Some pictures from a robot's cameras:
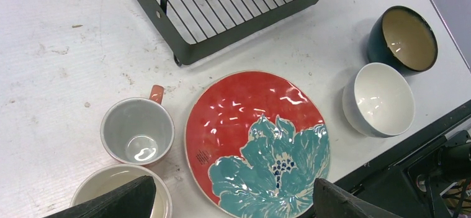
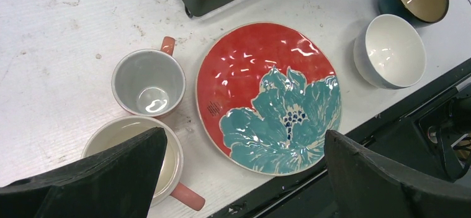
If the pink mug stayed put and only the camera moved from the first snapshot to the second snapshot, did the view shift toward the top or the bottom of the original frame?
the bottom
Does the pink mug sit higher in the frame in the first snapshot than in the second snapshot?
no
